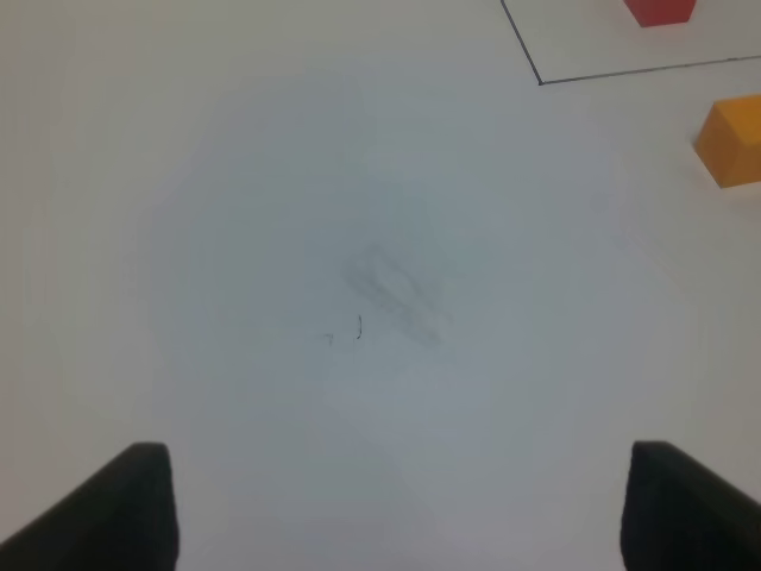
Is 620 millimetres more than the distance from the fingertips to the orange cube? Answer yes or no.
Yes
